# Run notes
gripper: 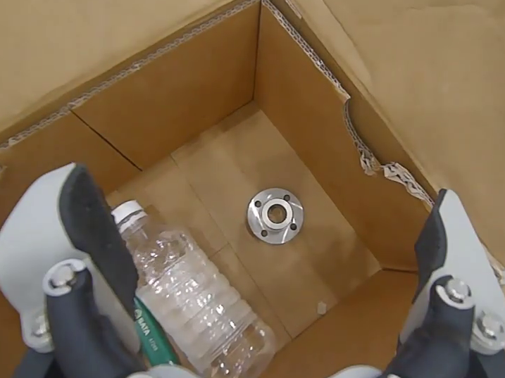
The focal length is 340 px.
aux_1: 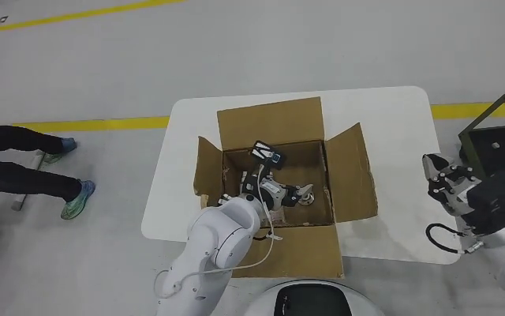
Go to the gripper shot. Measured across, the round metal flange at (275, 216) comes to 2 inches.
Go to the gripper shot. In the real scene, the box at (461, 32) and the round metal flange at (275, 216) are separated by 9 inches, point to point.
